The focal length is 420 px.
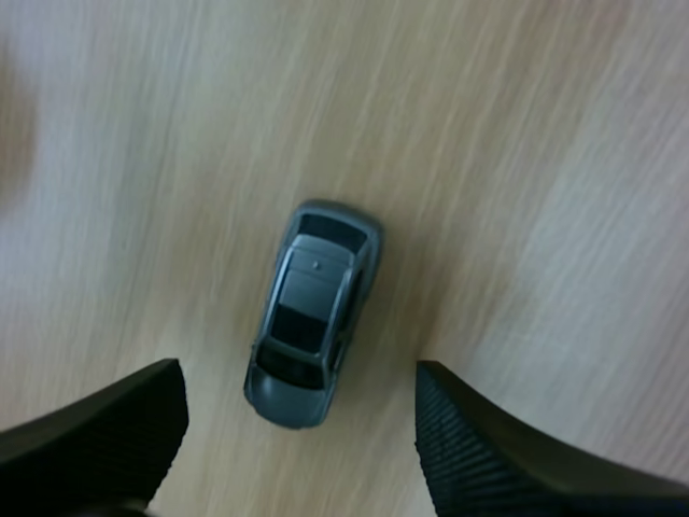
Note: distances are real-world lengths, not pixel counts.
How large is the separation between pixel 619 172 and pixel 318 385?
99 mm

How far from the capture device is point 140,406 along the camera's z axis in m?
0.092

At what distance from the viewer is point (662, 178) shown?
0.352ft

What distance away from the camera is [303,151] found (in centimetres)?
11.8

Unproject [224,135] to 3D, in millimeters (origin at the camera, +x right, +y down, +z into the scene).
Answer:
(-35, -37, 120)

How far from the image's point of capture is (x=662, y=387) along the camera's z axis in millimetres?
121

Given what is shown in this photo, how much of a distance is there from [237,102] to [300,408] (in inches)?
3.52

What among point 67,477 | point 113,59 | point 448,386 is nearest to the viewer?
point 67,477

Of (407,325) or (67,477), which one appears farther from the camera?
(407,325)

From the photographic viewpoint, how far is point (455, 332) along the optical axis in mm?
125

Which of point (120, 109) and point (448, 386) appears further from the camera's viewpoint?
point (120, 109)

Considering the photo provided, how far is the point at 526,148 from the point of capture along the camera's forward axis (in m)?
0.110

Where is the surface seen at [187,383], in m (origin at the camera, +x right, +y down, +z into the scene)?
(-0.055, 0.042, 0.143)

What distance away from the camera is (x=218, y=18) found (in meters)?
0.113

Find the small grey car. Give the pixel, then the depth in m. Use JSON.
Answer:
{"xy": [313, 312], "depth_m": 0.107}

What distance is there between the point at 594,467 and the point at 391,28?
105 mm

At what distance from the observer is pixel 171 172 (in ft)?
0.410

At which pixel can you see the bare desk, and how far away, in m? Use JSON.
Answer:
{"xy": [538, 162], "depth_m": 0.110}

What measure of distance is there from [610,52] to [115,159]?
14.0 cm
